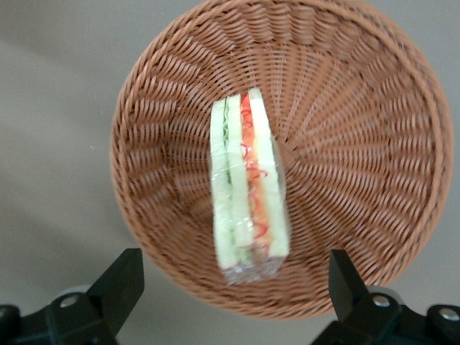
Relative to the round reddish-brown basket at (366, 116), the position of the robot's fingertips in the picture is lower.
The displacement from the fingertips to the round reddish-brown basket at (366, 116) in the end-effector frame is 11.1 centimeters to the right, 6.3 centimeters up and 14.6 centimeters forward.
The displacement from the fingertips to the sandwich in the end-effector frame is 0.2 centimeters to the right, 1.9 centimeters up and 7.2 centimeters forward.
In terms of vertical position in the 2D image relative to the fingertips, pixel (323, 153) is further up.
